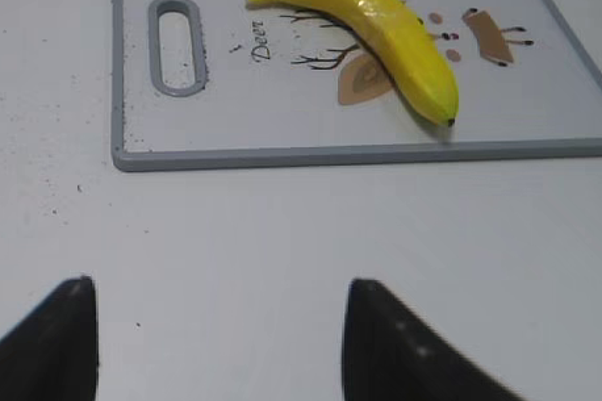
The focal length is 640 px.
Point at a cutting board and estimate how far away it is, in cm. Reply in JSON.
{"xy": [366, 142], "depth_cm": 42.7}
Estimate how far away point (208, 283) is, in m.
0.36
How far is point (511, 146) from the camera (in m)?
0.43
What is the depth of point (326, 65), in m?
0.47
